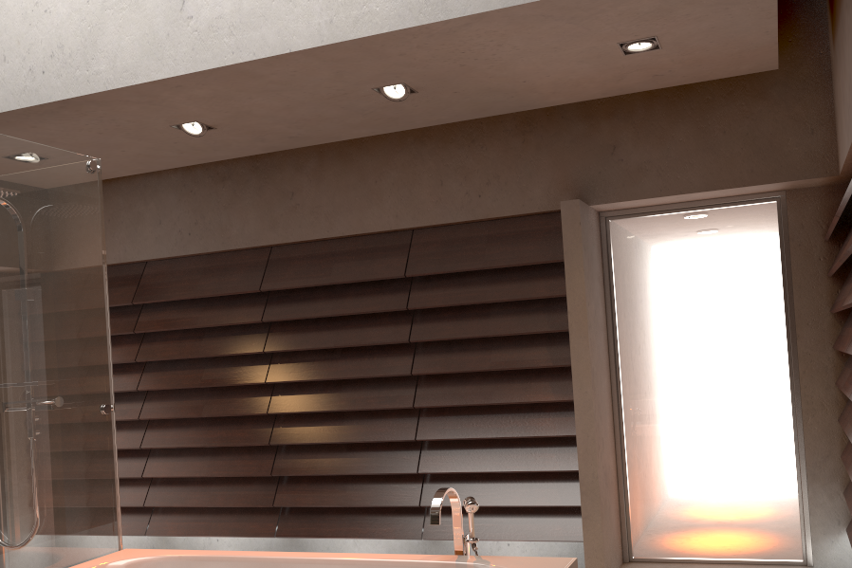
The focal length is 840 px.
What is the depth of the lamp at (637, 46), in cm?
357.2
